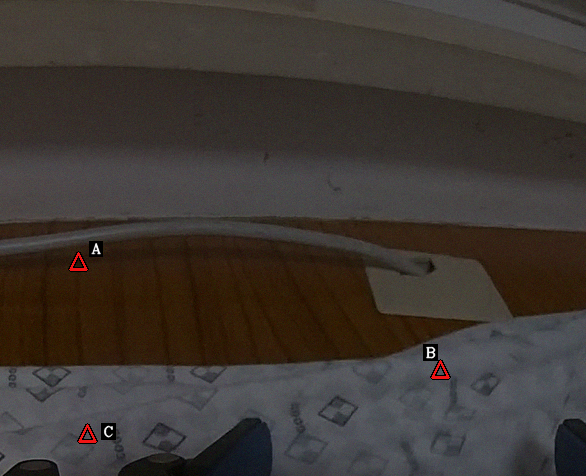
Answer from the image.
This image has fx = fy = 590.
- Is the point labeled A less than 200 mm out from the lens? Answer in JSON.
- {"value": false}
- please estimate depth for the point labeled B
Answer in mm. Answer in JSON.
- {"value_mm": 182}
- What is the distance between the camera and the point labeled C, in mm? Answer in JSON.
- {"value_mm": 148}
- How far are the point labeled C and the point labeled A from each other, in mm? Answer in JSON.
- {"value_mm": 107}
